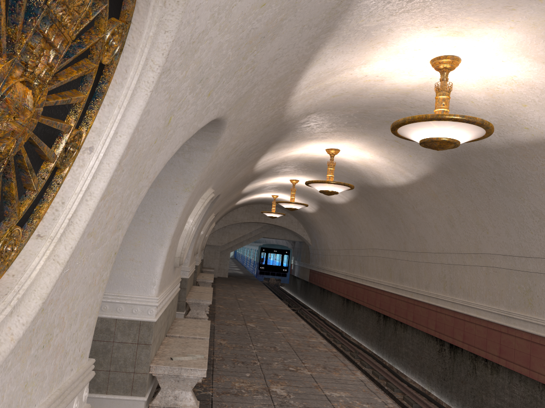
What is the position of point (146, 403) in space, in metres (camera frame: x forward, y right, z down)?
(5.10, -1.36, 2.16)

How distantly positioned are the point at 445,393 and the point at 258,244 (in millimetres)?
24015

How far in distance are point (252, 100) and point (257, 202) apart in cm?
1857

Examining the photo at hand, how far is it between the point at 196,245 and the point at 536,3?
31.8 ft

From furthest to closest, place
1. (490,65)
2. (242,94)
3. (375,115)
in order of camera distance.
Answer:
(375,115), (490,65), (242,94)

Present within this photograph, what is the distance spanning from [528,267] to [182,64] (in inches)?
286

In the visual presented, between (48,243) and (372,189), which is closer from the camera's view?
(48,243)

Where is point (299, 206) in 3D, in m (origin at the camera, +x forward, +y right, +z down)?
(14.23, 0.83, 0.09)

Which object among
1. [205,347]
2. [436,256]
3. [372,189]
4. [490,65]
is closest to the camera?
[490,65]

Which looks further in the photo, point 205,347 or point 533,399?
point 533,399

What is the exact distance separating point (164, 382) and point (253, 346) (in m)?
3.96

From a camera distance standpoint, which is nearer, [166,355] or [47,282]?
[47,282]

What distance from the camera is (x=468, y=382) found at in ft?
30.0

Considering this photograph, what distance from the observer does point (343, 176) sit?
12.1 meters

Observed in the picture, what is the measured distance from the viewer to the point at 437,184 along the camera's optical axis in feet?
29.2

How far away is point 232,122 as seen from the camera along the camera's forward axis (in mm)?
4089

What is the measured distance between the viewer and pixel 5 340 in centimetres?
103

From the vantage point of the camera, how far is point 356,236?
52.6ft

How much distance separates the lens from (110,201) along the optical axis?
74.8 inches

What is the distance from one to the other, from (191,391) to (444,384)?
691 cm

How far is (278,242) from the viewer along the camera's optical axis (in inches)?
1457

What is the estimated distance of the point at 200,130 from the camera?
162 inches

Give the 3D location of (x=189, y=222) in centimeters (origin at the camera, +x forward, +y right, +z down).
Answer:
(619, -108, 25)
